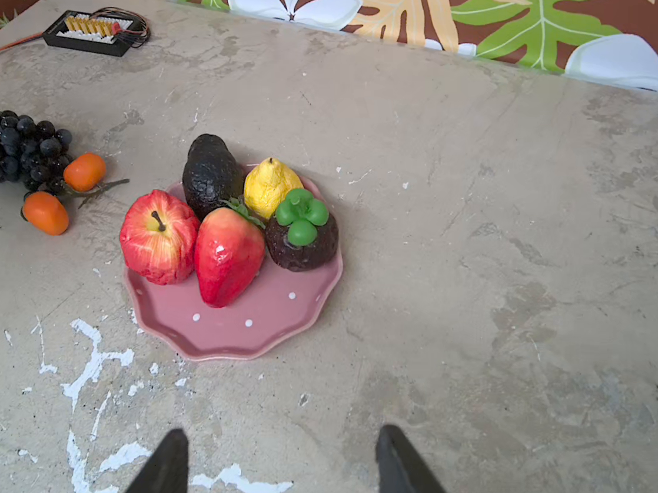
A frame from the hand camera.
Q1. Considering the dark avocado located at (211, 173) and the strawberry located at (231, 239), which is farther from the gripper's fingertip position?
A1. The dark avocado.

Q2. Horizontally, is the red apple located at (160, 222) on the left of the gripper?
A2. Yes.

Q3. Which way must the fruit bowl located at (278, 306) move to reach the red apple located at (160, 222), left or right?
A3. Left.

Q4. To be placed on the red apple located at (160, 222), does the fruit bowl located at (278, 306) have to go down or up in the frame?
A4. Up.

